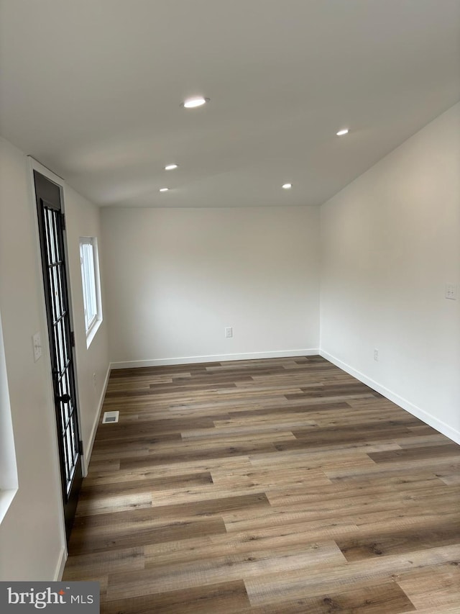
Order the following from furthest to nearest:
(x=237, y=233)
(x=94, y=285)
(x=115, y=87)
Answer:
(x=237, y=233) → (x=94, y=285) → (x=115, y=87)

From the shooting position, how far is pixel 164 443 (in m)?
3.51

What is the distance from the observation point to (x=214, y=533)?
2.39m

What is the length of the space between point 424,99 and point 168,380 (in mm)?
3936

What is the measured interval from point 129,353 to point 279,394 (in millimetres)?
2282

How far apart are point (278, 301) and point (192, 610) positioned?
14.7ft

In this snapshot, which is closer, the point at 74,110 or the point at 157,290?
the point at 74,110

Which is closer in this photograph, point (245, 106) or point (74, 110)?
point (74, 110)

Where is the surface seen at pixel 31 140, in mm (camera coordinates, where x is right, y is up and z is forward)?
(-876, 735, 1824)

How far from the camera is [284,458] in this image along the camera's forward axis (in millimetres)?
3232

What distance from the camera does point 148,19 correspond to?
136cm

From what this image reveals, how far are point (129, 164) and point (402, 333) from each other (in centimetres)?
295

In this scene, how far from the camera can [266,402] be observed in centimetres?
441

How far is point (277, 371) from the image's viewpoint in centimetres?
551

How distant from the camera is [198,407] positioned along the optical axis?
432cm

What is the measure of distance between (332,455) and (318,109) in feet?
8.31

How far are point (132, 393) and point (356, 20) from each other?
408 centimetres

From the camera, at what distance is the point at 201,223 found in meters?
5.70

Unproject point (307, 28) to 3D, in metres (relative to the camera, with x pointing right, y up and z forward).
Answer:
(0.32, 1.14, 1.68)

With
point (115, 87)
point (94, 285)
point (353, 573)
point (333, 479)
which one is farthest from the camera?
point (94, 285)

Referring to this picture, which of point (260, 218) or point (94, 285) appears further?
point (260, 218)

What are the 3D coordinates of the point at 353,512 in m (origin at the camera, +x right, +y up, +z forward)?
(0.76, -1.27, 2.55)

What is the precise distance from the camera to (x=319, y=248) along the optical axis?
603cm
